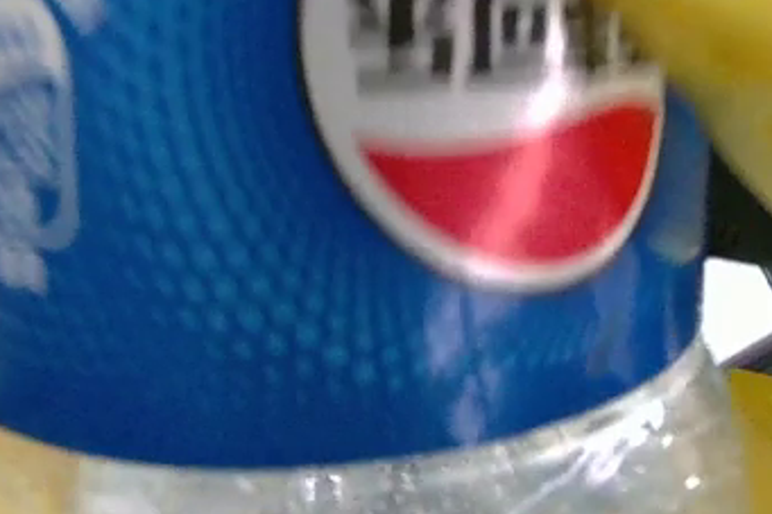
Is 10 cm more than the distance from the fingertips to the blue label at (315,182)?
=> yes
